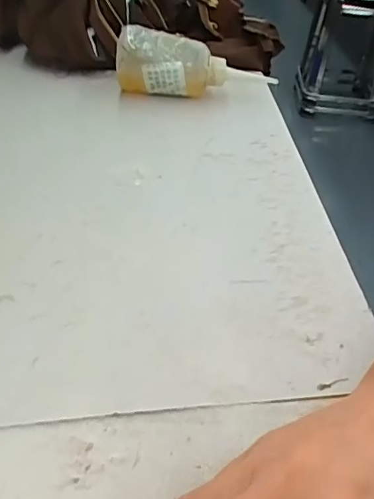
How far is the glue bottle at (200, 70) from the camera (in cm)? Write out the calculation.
Edge pixels: (115, 64), (278, 81)
True span ~ 18.1 cm
Apparent span = sqrt((278 - 115)**2 + (81 - 64)**2) = 164 px
Focal length ~ 520 px
Distance = focal length * true span / apparent span = 520 * 18.1 / 164 = 57.4 cm
